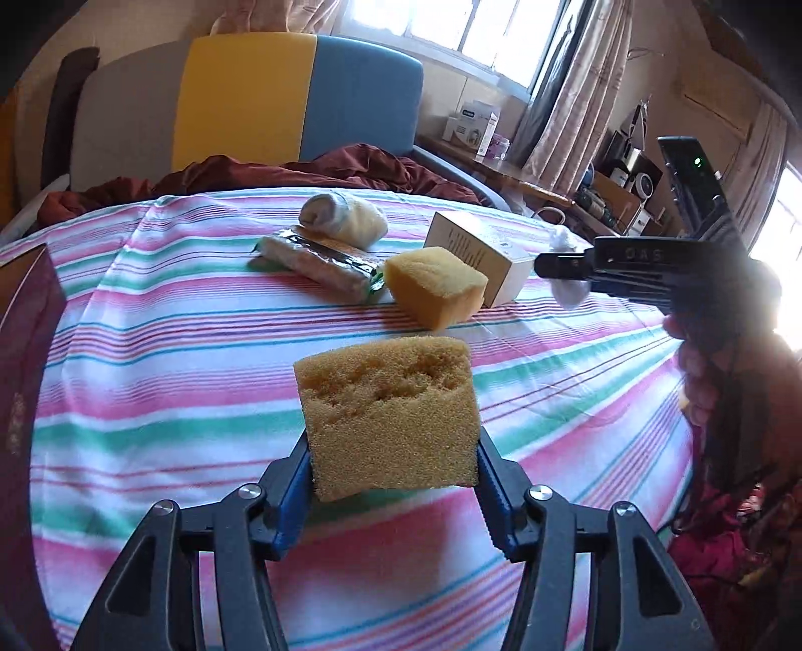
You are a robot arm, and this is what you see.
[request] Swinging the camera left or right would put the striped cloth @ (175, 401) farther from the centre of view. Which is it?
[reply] right
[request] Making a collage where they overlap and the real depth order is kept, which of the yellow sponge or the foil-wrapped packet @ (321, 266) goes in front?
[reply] the yellow sponge
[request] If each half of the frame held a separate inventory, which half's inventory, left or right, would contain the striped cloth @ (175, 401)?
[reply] left
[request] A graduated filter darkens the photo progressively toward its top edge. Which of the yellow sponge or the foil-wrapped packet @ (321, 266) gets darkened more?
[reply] the foil-wrapped packet
